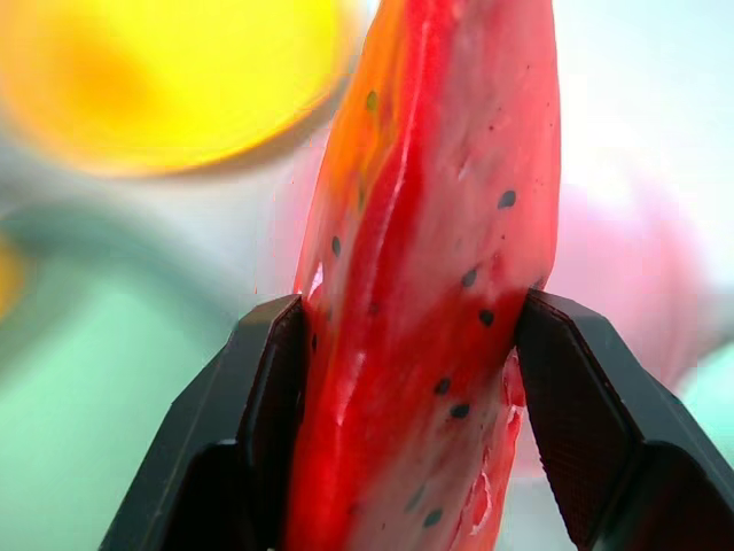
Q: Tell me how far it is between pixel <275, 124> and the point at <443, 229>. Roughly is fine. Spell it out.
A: Nineteen centimetres
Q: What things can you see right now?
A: Two black gripper fingers, a glossy red speckled object between them, and blurry yellow, green and pink items behind.
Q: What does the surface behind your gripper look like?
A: A pale, whitish surface, out of focus
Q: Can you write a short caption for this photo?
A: A gripper holds up a shiny item with dark specks in front of a blurred background.
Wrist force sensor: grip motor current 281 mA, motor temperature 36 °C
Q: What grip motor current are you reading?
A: 281 mA
